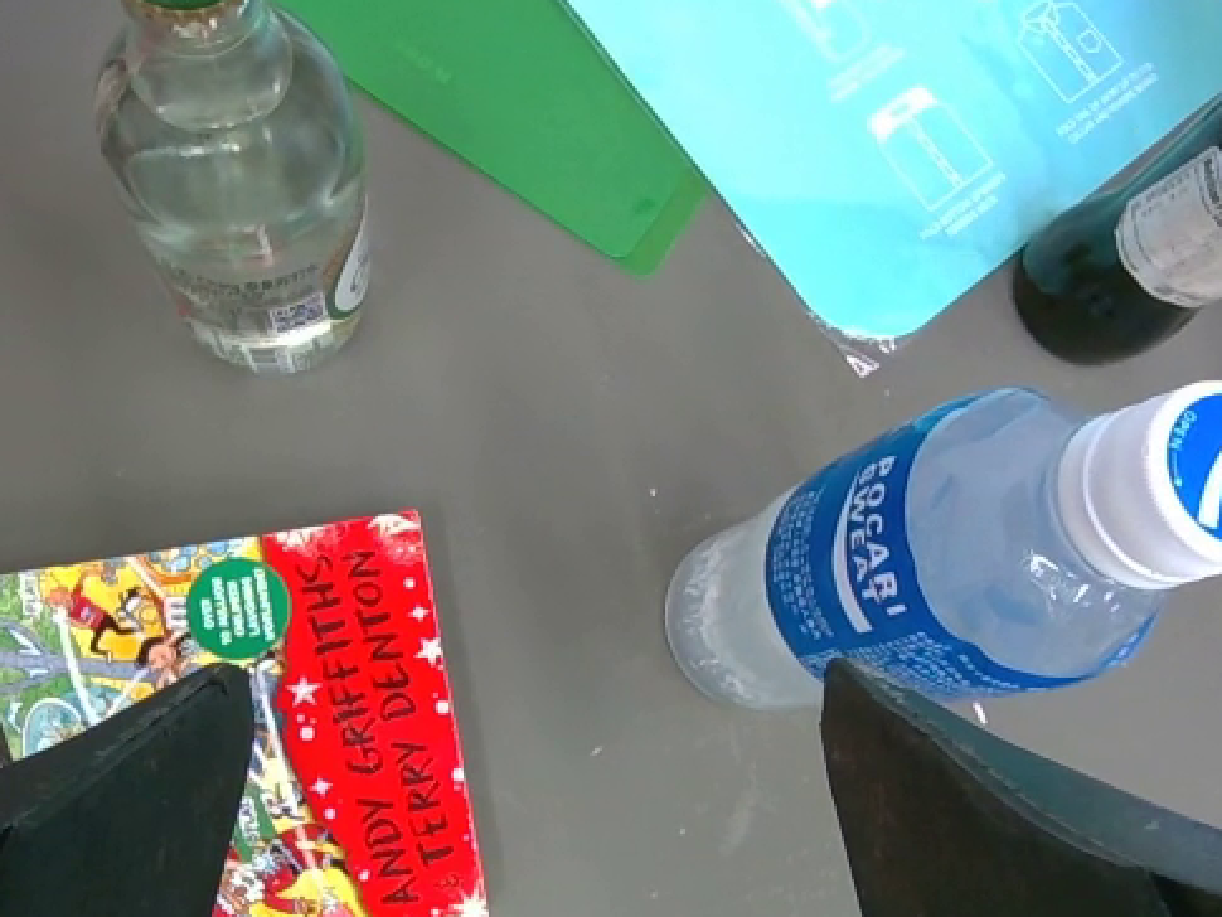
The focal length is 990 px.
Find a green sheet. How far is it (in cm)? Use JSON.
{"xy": [459, 41], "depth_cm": 36.8}
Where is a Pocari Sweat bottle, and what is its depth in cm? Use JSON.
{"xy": [999, 550], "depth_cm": 17.7}
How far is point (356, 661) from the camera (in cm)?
30.8
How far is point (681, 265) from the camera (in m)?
0.37
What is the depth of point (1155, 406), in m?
0.15
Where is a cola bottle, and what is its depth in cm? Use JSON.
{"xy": [1215, 217], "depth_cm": 29.3}
